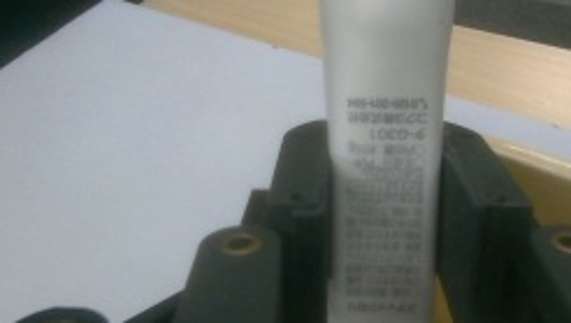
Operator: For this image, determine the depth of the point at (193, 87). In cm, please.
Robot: 35.4 centimetres.
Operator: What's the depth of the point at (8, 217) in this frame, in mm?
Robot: 308 millimetres.
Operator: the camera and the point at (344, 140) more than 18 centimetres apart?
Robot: No.
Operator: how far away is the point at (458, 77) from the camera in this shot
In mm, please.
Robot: 337 millimetres.
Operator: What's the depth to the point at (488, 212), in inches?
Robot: 2.8 inches.
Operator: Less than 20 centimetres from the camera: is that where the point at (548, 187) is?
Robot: Yes.
